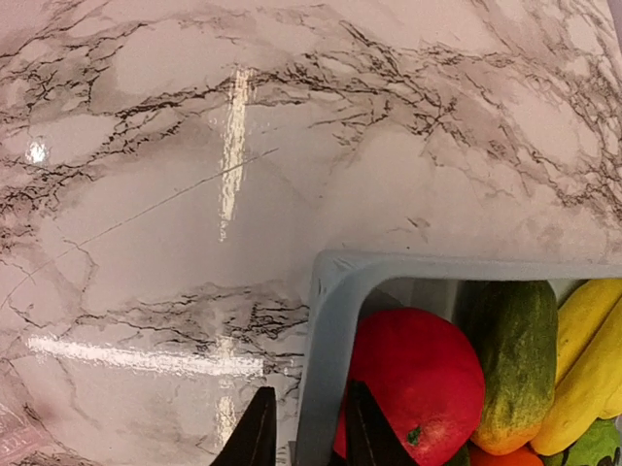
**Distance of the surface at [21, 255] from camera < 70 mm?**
no

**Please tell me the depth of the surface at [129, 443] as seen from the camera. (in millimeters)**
about 155 mm

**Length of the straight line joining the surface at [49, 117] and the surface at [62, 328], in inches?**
about 4.5 in

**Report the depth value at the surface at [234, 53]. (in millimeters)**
about 150 mm

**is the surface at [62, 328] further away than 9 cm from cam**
yes

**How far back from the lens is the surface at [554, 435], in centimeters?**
about 13.5 cm

